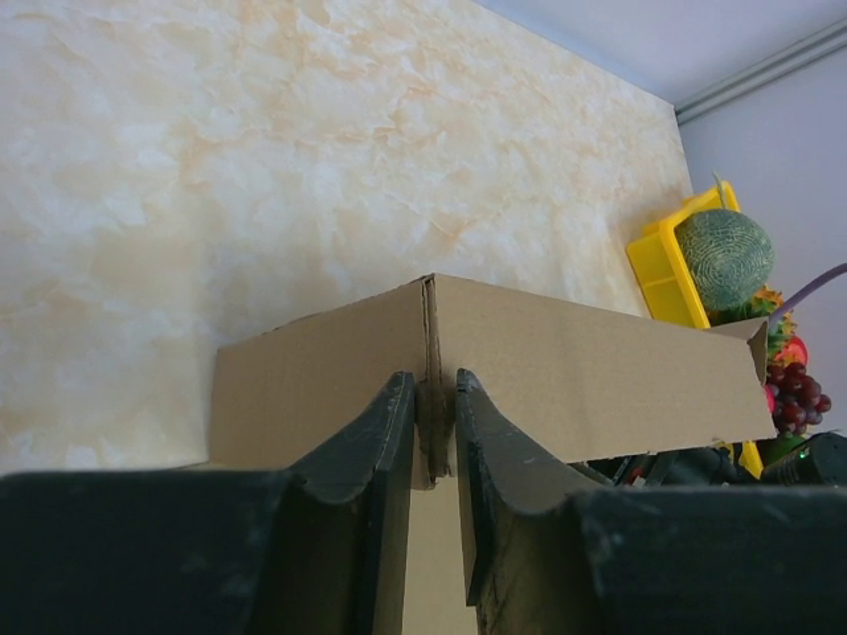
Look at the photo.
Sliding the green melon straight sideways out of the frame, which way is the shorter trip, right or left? right
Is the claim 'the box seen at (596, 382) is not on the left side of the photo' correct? yes
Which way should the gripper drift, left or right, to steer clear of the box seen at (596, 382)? left
